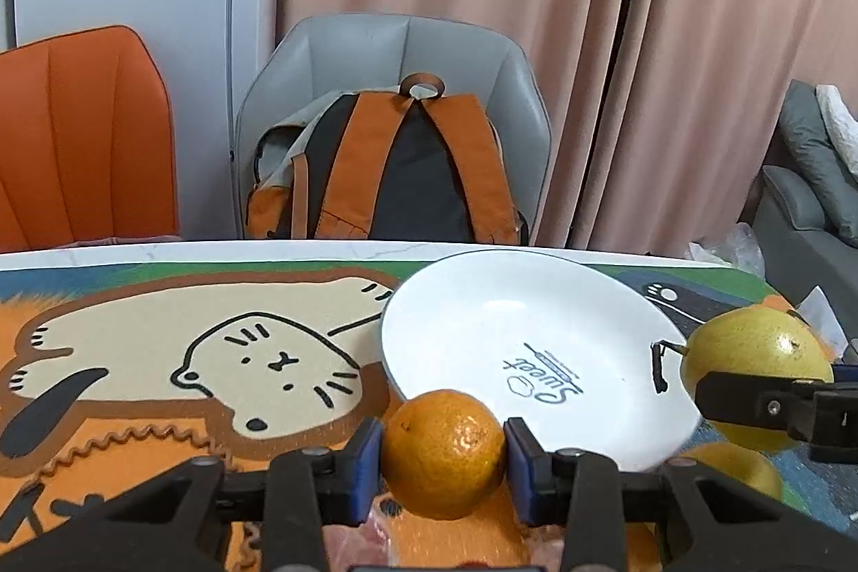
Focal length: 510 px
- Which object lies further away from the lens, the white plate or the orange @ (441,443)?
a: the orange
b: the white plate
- b
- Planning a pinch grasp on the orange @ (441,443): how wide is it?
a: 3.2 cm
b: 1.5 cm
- a
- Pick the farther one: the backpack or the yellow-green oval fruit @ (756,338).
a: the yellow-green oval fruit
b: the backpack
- b
